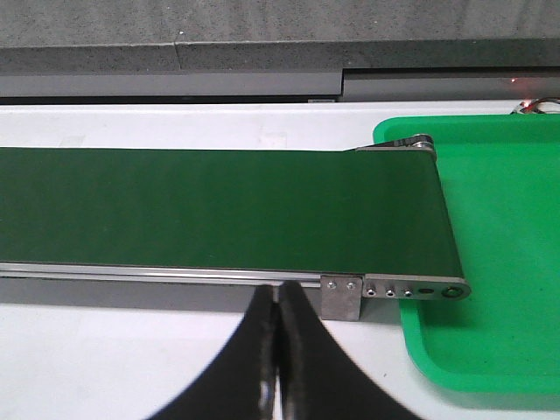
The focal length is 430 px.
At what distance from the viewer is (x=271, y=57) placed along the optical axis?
1.815 feet

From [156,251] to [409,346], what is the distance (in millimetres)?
216

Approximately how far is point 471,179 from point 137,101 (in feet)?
1.519

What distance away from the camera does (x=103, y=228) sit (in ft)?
1.249

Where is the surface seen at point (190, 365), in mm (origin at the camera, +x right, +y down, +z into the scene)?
(-73, 139, 363)

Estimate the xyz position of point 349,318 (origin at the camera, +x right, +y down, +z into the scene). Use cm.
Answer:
(6.3, 10.3, 37.6)

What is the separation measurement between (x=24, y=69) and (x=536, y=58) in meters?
0.670

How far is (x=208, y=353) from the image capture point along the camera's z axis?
36.9cm

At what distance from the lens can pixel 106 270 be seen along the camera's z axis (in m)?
0.354

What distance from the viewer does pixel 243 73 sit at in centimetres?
58.6

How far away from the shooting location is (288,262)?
34.6 cm

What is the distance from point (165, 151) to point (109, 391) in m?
0.225

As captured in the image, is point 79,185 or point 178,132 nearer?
point 79,185

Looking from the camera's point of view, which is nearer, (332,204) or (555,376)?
(555,376)

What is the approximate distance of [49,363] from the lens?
370 millimetres

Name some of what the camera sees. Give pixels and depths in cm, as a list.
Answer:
- metal side rail (176, 273): 34.9 cm
- green tray (491, 262): 40.8 cm
- green belt (220, 206): 39.2 cm

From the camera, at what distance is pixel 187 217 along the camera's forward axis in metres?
0.385

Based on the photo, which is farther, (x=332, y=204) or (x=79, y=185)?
(x=79, y=185)
